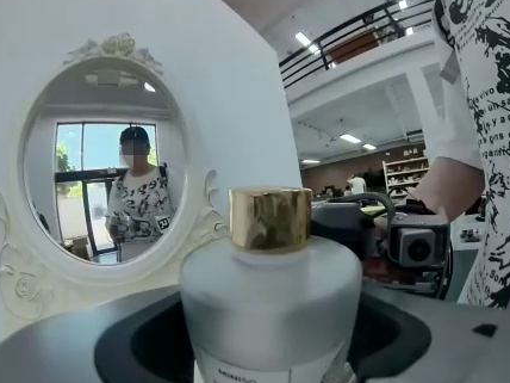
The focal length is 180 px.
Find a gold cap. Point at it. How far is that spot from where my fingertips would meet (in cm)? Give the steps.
Where the fingertips would meet: at (281, 278), depth ≈ 11.0 cm
Gold cap: at (269, 218), depth ≈ 8.5 cm
Forward = object depth - fingertip depth = 8.5 - 11.0 = -2.5 cm
Right of the fingertips ≈ -0.8 cm
Down from the fingertips ≈ -4.2 cm
Distance = √(forward² + right² + down²) = √((-2.5)² + (-0.8)² + (-4.2)²) = 5.0 cm
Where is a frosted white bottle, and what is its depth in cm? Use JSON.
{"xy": [269, 332], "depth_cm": 6.5}
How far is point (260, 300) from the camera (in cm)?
6.9
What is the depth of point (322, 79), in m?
2.507
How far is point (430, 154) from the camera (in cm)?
168.2
